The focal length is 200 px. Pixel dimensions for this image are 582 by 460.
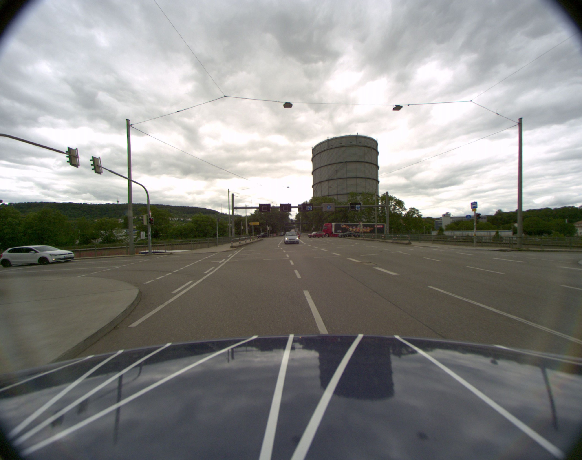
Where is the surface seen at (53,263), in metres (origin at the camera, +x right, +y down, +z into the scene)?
(-16.86, 2.20, 14.41)

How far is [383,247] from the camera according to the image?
19458 millimetres

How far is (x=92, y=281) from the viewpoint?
7.51m

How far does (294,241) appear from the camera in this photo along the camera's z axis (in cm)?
2628

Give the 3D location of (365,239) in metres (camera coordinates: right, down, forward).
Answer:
(12.31, 1.22, 34.44)

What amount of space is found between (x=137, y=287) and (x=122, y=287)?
16.4 inches

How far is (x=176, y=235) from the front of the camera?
60056 mm

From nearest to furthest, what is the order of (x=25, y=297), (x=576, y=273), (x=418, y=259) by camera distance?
1. (x=25, y=297)
2. (x=576, y=273)
3. (x=418, y=259)

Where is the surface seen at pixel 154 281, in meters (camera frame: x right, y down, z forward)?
(-5.31, 1.91, 7.90)

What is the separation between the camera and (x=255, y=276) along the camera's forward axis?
26.5 ft

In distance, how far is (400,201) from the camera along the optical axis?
197 ft

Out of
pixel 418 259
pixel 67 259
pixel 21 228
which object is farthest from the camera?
pixel 21 228

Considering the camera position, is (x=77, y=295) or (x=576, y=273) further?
(x=576, y=273)

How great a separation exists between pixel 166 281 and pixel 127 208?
13.9 m

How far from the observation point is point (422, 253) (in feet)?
46.3

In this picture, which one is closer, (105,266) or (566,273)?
(566,273)

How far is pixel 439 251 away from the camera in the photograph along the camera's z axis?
615 inches

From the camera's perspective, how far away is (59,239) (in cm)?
5940

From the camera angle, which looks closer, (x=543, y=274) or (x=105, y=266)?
(x=543, y=274)

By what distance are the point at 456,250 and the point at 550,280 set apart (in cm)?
1120

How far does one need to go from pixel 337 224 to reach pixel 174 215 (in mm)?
54884

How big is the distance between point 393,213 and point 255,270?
60.7m

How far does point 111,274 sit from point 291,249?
39.0ft
